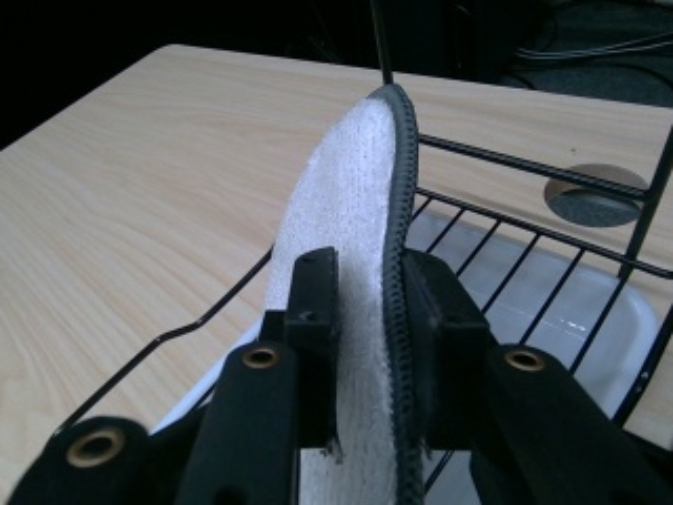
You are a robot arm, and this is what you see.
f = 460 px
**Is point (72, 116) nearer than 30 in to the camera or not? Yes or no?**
Yes

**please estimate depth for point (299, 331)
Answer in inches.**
3 in

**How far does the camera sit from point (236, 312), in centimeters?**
25 cm

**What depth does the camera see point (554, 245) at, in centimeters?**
20 cm

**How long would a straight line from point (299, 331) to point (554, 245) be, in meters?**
0.17 m

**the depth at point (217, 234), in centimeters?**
29 cm

